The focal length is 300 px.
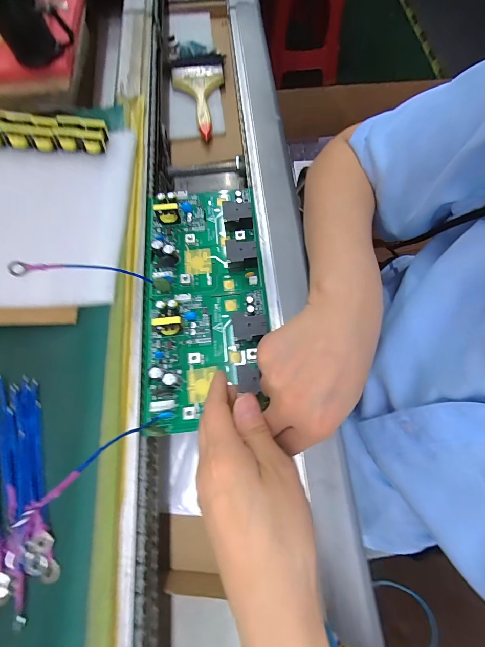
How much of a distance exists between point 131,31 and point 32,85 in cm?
16.8

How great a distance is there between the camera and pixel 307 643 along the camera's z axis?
5.60 inches

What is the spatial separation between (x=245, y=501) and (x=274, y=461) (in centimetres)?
2.6

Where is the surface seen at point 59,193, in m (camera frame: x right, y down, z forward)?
(-0.207, -0.148, 0.347)

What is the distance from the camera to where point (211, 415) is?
0.675 ft

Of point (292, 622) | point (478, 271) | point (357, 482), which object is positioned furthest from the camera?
point (357, 482)

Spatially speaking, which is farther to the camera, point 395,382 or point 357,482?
point 357,482

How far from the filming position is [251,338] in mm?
275

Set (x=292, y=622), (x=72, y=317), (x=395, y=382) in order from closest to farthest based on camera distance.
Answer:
(x=292, y=622) → (x=395, y=382) → (x=72, y=317)

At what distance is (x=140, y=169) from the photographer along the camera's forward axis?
1.193 feet

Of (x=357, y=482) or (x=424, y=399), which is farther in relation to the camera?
(x=357, y=482)

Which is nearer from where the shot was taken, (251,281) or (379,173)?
(379,173)

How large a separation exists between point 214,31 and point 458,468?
2.862 feet

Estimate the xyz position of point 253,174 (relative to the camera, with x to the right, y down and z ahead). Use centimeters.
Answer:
(1.4, -17.8, 35.4)

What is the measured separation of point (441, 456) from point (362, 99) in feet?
2.37

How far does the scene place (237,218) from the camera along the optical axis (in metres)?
0.32

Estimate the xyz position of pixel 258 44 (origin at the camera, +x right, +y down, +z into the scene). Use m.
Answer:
(0.024, -0.415, 0.434)

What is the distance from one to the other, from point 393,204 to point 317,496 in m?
0.25

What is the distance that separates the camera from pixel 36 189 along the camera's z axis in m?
0.34

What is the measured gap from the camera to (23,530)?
9.52 inches

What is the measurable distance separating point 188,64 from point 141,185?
1.191 ft

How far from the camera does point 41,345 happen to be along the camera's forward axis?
11.53 inches

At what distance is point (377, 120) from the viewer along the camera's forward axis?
0.26m
